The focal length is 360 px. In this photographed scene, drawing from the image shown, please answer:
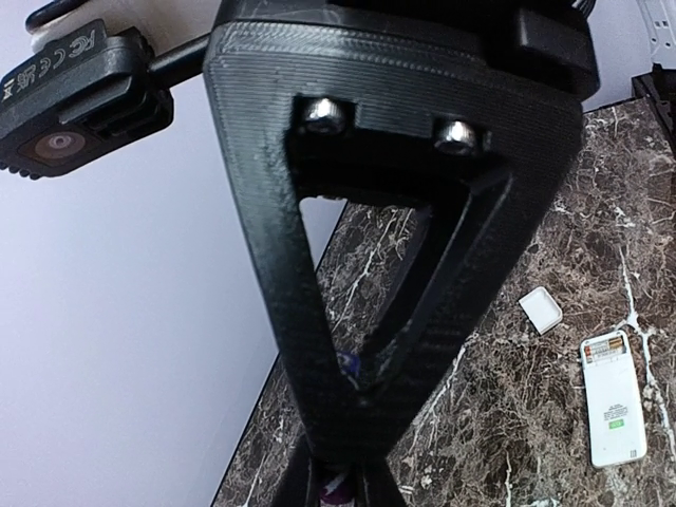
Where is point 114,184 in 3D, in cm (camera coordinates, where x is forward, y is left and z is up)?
(55.0, 37.6, 12.3)

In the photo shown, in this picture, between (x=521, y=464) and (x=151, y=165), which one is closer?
(x=521, y=464)

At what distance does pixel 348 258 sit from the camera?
74.2 cm

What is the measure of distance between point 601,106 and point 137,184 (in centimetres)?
90.2

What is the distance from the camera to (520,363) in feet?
1.190

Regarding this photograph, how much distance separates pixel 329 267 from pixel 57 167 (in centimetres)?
69.2

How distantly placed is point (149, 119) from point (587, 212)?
0.518 m

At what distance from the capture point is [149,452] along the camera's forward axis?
50.2 cm

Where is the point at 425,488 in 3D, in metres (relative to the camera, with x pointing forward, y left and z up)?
(0.339, -0.107, -0.262)

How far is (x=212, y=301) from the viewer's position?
646mm

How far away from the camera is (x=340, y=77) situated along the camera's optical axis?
0.172ft

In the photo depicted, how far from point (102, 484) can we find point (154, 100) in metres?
0.639

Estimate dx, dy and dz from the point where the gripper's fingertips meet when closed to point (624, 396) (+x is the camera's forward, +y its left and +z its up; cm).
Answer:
(14.9, -27.3, -7.8)

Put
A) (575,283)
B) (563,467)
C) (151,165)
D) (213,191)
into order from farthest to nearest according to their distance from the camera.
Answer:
(213,191), (151,165), (575,283), (563,467)

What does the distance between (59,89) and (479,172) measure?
92mm

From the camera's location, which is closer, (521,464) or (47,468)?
(521,464)

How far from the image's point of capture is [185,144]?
0.660 m

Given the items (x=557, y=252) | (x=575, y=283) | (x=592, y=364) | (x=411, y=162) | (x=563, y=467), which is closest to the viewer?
(x=411, y=162)

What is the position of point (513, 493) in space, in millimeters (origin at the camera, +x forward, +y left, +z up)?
(272, -183, -236)

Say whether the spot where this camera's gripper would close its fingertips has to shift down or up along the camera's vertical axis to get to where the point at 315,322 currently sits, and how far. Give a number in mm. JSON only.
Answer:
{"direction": "up", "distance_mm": 42}

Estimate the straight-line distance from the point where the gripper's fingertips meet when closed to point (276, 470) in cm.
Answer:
49.8

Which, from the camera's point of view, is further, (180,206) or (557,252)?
(180,206)

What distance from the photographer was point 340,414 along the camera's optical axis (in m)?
0.070

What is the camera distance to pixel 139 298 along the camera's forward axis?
555mm

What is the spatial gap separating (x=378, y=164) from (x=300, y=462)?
6.8cm

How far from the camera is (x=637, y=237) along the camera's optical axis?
0.333 metres

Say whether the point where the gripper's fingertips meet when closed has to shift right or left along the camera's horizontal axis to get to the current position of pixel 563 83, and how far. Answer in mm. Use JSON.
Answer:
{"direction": "right", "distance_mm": 38}
